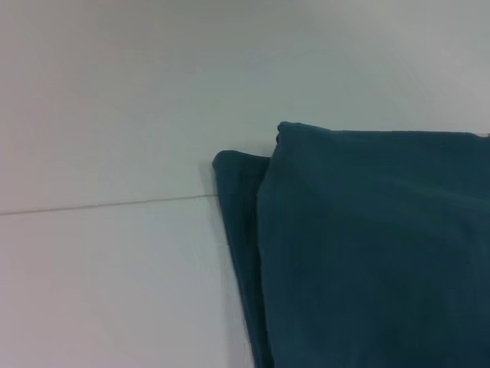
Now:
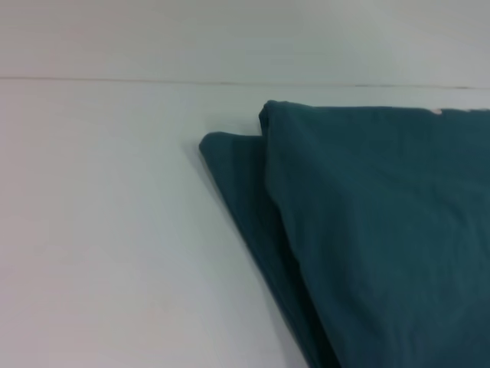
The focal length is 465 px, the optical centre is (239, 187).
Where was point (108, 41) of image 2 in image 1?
[162, 147]
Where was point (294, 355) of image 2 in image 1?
out of view
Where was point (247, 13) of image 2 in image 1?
[320, 94]
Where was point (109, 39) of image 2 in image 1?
[163, 144]
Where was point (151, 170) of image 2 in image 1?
[199, 316]
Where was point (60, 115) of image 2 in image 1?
[98, 247]
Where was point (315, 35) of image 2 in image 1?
[401, 111]
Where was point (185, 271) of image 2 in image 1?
out of view
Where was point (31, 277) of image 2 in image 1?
out of view
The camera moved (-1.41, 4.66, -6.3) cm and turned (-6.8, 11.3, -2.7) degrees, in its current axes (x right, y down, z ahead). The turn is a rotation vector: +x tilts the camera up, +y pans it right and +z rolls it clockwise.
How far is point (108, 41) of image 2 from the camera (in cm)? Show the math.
In image 1: (162, 147)
Lens distortion: small
Corrected for the turn = (162, 147) rotated by (6.8, -11.3, 2.7) degrees = (64, 80)
Shift in x = 64 - 108 = -44 px
Pixels from centre = 64 - 239 = -175 px
Depth = (focal length * move right - pixels from centre * move ahead) / shift = (465 * (-1.41) - (-175) * (-6.3)) / (-44) = (-655.65 - 1102.5) / (-44) = -1758.15 / (-44) = 40.0 cm
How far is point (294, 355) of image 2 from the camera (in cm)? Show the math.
In image 1: out of view, so can't triangulate
Depth by eye ~ 23.6 cm
